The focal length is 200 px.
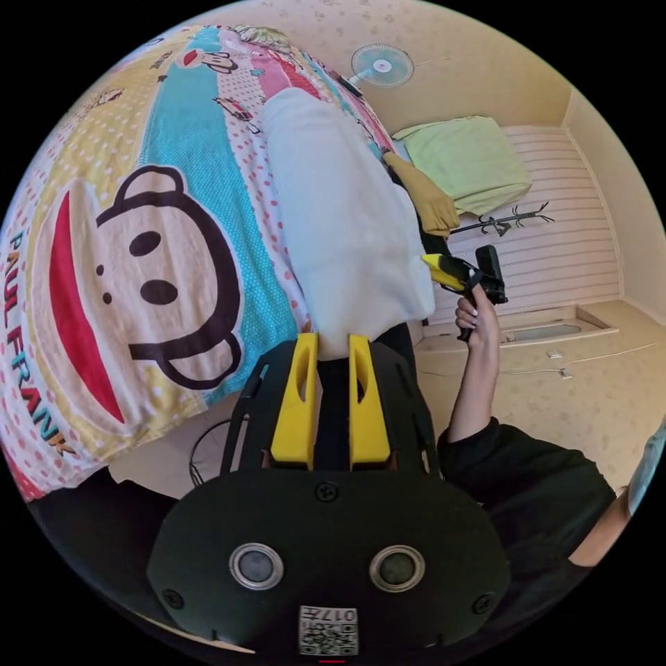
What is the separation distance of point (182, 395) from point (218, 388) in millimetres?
30

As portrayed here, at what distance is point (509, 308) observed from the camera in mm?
1588

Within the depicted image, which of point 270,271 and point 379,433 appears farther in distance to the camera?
point 270,271

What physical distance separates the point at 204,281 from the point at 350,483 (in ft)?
0.45

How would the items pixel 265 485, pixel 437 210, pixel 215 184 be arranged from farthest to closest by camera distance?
1. pixel 437 210
2. pixel 215 184
3. pixel 265 485

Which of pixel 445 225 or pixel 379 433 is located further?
pixel 445 225

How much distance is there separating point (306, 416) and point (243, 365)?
9.3 cm

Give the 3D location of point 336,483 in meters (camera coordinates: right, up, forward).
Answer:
(0.000, -0.041, 0.048)

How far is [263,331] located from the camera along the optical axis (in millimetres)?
151

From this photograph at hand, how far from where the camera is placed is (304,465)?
0.06 m

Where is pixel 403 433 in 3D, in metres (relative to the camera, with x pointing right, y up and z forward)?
(0.026, -0.035, 0.068)

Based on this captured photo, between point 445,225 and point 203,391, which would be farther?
point 445,225

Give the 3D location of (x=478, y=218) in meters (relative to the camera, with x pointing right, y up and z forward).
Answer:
(1.285, 1.096, 1.287)

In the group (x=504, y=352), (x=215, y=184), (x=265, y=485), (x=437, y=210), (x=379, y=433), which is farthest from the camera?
(x=504, y=352)

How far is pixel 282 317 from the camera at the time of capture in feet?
0.52

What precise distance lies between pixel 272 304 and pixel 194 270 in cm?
6.4

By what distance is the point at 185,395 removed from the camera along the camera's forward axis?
108 millimetres

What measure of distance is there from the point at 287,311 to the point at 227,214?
0.10 metres

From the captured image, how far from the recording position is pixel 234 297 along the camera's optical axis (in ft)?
0.41

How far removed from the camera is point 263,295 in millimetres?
141

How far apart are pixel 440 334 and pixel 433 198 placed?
78.68 inches

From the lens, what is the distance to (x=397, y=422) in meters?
0.07

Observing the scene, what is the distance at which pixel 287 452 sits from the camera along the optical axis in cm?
6.2
